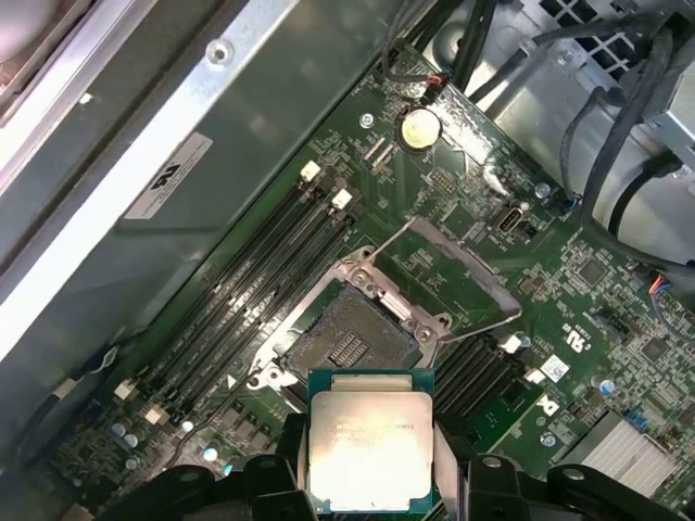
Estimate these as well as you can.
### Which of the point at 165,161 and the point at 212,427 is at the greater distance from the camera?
That would be the point at 212,427.

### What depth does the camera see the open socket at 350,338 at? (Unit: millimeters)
235 millimeters or so.

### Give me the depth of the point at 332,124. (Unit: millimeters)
I'd estimate 227 millimeters.

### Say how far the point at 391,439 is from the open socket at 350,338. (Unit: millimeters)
approx 87 millimeters

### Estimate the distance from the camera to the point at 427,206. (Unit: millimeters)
Approximately 232 millimeters.

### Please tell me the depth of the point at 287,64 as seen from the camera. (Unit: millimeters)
The point at 287,64 sits about 128 millimeters away.

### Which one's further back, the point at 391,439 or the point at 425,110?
The point at 425,110, by depth.

